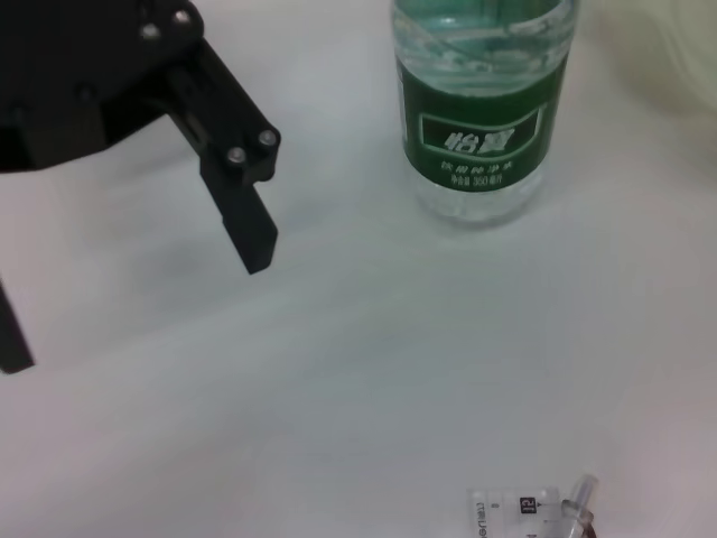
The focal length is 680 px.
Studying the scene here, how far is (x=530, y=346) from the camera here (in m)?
0.262

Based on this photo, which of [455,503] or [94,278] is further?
[94,278]

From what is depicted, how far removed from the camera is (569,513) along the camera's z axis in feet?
0.746

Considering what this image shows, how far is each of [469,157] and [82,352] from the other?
173mm

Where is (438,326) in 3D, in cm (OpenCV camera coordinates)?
(2.9, 2.2, 27.0)

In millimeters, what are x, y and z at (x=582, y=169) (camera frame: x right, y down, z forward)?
(97, -45, 307)

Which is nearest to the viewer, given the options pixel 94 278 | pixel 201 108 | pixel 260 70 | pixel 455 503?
pixel 201 108

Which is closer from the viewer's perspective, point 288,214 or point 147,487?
point 147,487

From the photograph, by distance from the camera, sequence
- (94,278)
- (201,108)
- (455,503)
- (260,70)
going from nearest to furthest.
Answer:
(201,108), (455,503), (94,278), (260,70)

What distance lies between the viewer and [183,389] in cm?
26.6

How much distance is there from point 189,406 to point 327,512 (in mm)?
68

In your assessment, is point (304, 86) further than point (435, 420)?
Yes

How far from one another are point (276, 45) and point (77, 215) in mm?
136

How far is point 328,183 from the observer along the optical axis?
31.0 cm

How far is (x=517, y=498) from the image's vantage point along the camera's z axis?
23.3 cm

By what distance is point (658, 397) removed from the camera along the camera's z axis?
249 millimetres

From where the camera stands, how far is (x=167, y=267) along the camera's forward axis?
29.6 cm

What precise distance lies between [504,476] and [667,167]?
0.159 metres

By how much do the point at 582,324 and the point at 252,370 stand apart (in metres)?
0.130

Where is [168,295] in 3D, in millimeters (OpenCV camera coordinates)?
(-84, 11, 289)

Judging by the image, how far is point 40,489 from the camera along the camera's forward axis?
0.827 feet

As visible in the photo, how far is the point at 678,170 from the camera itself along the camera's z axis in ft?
0.988

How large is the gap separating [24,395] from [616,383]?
9.02 inches
